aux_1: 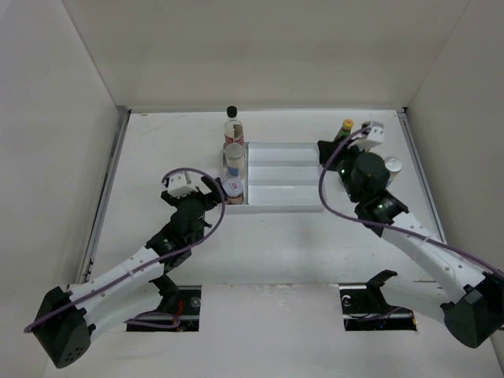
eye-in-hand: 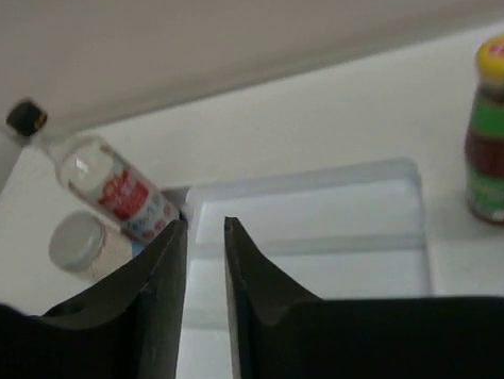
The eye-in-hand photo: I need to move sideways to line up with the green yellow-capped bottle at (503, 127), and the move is 8 inches right.
